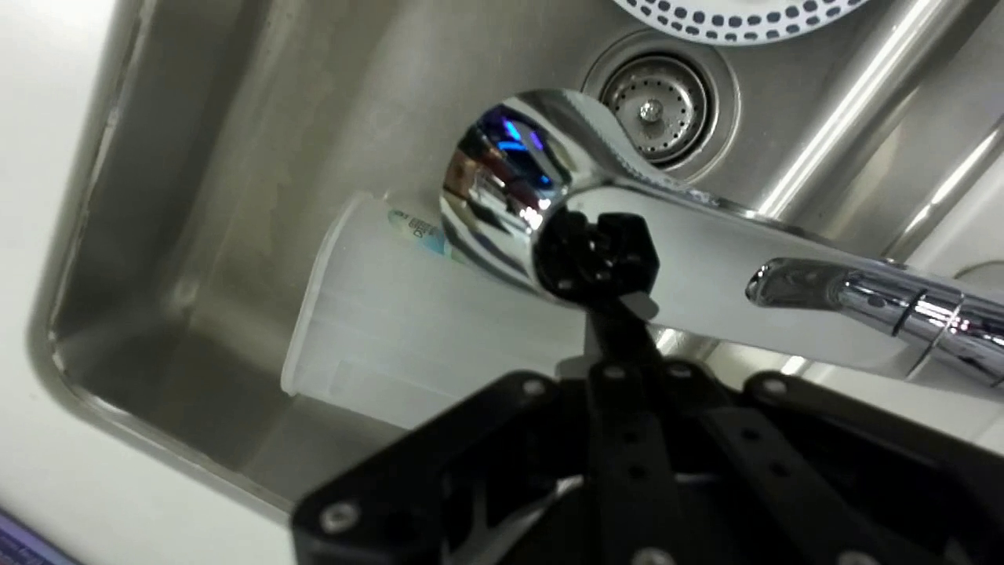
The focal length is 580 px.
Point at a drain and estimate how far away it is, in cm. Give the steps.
Position in the image: (653, 95)
Opposite edges: (630, 61), (693, 145)
Span in pixels = √((693 - 630)² + (145 - 61)²) = 105 px
Physical span ≈ 7.9 cm
Depth = focal length × physical span / span in pixels = 580 × 7.9 / 105 = 43.6 cm
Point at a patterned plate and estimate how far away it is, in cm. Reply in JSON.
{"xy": [719, 22], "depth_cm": 39.5}
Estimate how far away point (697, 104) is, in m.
0.427
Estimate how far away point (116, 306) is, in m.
0.427
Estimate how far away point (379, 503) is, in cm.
8.8
